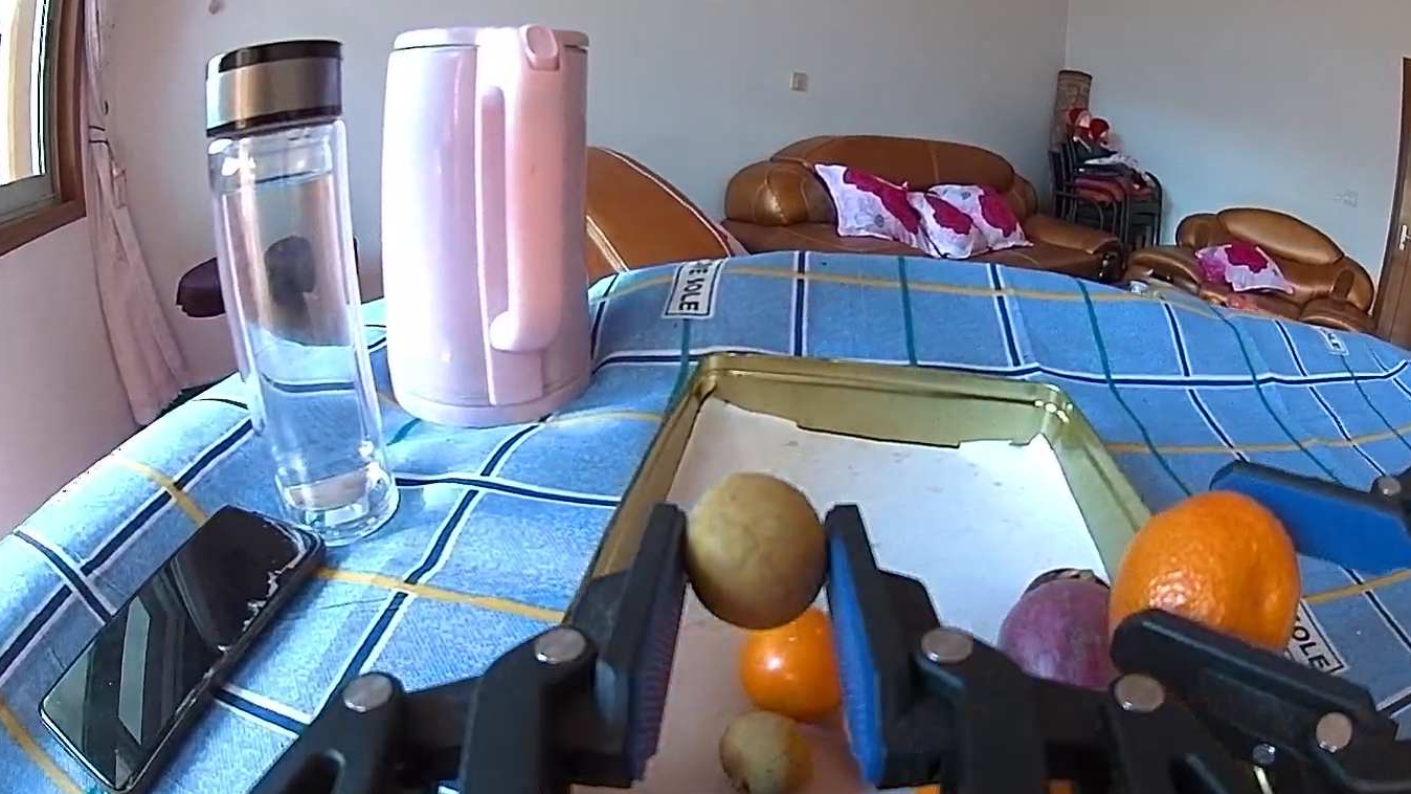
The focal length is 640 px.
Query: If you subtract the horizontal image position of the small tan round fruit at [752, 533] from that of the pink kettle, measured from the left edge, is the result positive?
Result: no
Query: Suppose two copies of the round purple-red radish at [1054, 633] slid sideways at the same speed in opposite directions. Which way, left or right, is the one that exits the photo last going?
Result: left
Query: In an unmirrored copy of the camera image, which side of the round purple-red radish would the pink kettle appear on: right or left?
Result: left
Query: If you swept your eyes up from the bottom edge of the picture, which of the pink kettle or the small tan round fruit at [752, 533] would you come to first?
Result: the small tan round fruit
